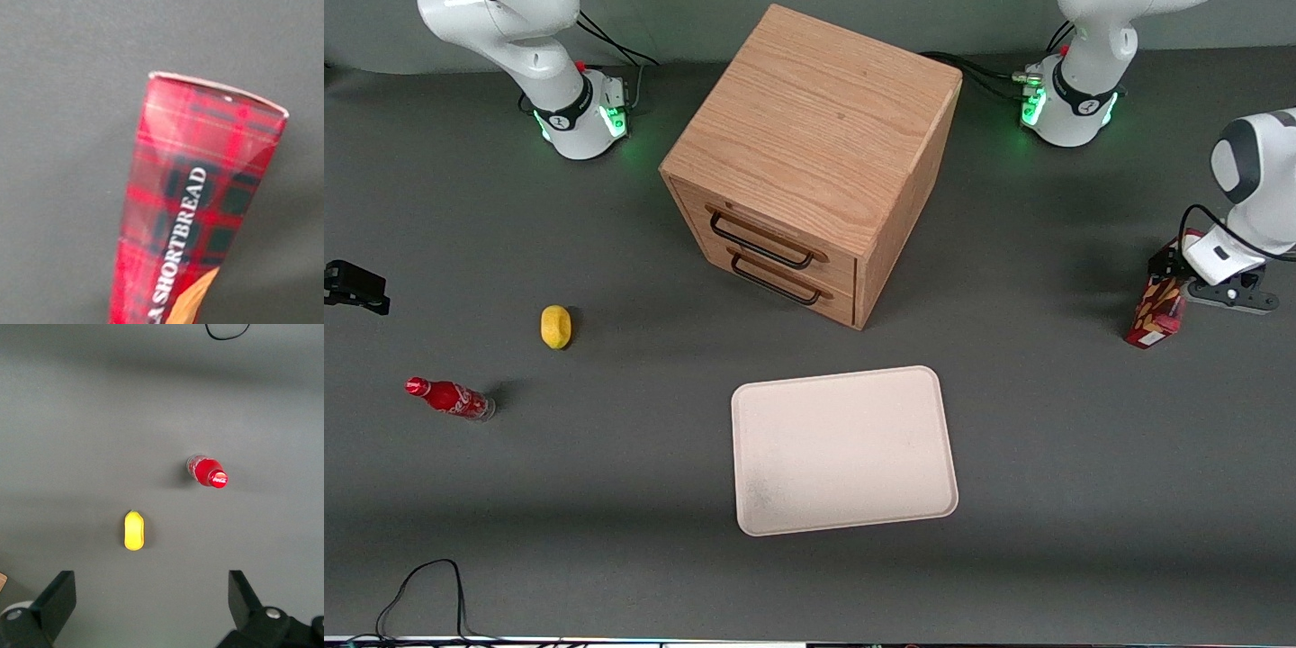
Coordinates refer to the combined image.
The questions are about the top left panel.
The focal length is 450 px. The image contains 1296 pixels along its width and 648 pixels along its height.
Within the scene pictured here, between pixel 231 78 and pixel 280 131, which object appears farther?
pixel 231 78

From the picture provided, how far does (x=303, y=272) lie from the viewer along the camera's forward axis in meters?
0.23

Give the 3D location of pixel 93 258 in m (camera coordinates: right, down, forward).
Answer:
(-0.037, 0.053, 0.243)

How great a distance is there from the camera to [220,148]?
12.0 centimetres

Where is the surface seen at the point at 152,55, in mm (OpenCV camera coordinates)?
(-5, -52, 226)

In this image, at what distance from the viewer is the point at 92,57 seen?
0.23 metres

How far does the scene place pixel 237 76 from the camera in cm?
22.4

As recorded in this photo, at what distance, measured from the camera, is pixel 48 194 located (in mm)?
240

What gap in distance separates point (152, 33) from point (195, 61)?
0.03m

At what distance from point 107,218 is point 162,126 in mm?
126

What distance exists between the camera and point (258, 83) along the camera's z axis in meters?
0.22

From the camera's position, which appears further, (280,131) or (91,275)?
(91,275)

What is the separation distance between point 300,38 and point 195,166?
0.427 feet

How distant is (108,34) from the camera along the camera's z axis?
22.6cm

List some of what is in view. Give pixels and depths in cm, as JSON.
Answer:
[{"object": "red cookie box", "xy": [188, 256], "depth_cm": 12.4}]

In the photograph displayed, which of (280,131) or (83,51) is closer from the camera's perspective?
(280,131)

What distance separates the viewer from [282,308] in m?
0.24

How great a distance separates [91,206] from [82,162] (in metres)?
0.02
